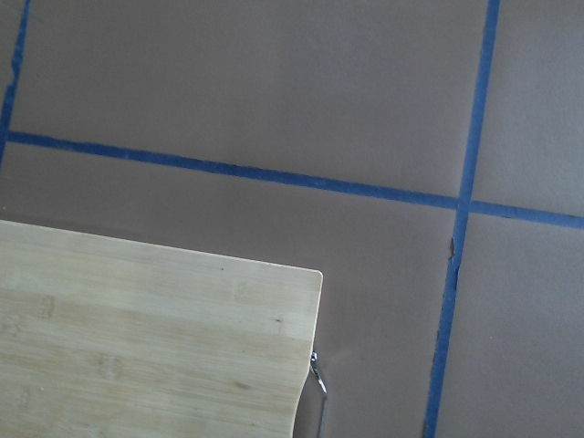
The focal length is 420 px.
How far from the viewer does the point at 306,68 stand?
367 millimetres

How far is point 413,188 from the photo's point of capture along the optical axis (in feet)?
1.17

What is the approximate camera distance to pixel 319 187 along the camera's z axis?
36.0 cm

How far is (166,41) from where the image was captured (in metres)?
0.37

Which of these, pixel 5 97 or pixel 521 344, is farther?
pixel 5 97

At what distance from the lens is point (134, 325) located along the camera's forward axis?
34.4 centimetres

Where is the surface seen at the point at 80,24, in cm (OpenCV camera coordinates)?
(-18.9, -17.3, 37.5)

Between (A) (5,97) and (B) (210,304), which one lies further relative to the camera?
(A) (5,97)

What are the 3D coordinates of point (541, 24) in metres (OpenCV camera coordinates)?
(0.215, -0.167, 0.363)

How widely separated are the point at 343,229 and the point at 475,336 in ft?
0.46

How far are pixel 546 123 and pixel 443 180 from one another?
10.0 centimetres

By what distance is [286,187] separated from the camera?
361 mm

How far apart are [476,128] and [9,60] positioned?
414 millimetres

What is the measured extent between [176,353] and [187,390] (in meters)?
0.03

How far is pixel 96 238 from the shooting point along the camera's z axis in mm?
350

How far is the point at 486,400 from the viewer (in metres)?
0.34

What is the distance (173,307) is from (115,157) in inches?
5.50

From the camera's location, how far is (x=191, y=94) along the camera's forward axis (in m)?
0.37

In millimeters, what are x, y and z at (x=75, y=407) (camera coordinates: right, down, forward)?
(-176, 153, 340)

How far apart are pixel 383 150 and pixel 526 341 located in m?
0.20
